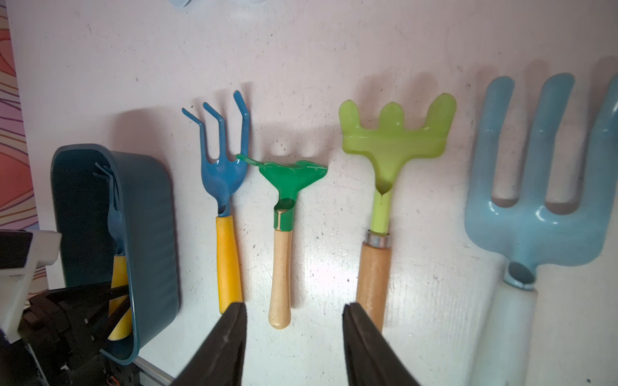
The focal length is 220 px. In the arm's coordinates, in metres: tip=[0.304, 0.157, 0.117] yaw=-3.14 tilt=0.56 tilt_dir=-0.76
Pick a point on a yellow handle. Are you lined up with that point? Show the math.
Yellow handle: at (228, 268)
Spot straight below the gripper: (349, 243)
Error right in the image ≈ -0.125 m
Error up in the image ≈ -0.038 m
Image right, in the arm's axes = (cos(yaw), sin(yaw)) = (cos(-3.14), sin(-3.14)) = (-1.000, -0.002)
Image up, in the arm's axes = (-sin(yaw), cos(yaw)) = (0.002, -1.000)
Move = error right × image right + error up × image up = -0.125 × (-1.000, -0.002) + (-0.038) × (0.002, -1.000) = (0.125, 0.038) m
New position = tip + move = (0.304, 0.157) + (0.125, 0.038) = (0.429, 0.195) m
Distance to move = √(0.125² + 0.038²) = 0.131 m
Lined up (within 0.02 m)? 0.131 ≥ 0.02, so no
